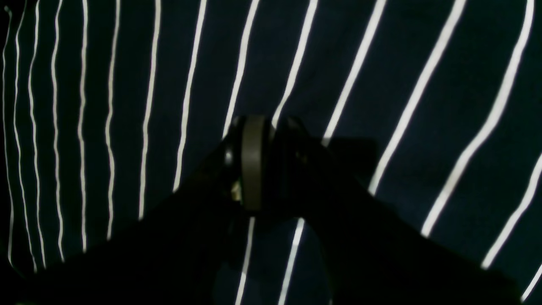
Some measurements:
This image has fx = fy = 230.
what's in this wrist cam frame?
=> A dark navy or black fabric with thin white stripes fills most of the view, with a blurry dark gripper in front of it.
From the camera, how far is the spot at column 501, row 141? [millimeters] Roughly is fine. Leave out the unit.
=> 86
How far from the spot at column 241, row 40 is the point at column 381, row 63? [millimeters] Roughly is fine. Leave out the unit.
=> 63
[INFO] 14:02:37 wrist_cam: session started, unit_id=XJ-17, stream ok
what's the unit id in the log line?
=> XJ-17
How much distance separates the camera from the point at column 381, row 63? [millimeters] Roughly is fine. Leave out the unit.
=> 93
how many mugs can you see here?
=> None
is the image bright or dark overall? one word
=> Dark
